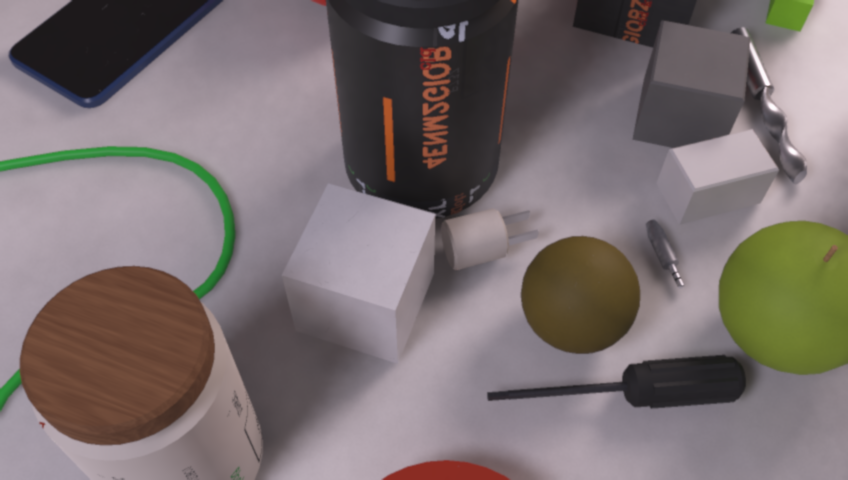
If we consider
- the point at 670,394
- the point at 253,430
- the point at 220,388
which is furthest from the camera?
the point at 670,394

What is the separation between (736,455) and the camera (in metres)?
0.414

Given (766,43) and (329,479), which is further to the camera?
(766,43)

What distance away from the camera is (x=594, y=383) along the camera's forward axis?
434 mm

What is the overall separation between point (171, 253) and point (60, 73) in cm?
14.8

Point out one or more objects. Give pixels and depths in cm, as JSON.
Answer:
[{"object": "plug", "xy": [663, 250], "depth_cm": 46.6}]

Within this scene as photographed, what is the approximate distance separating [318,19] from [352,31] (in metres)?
0.201

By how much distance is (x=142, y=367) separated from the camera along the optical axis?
1.014 feet

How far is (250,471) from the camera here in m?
0.392

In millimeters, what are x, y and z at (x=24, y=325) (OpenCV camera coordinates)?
(-202, 43, 450)

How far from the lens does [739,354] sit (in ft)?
1.453

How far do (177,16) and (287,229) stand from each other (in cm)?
17.6

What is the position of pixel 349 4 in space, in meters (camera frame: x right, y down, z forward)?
(-0.032, -0.100, 0.379)

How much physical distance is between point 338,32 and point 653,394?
0.218 metres

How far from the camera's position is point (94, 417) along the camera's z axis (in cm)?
29.9

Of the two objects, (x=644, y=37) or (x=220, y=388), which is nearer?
(x=220, y=388)

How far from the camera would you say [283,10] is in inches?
22.65

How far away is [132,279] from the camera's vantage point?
328mm
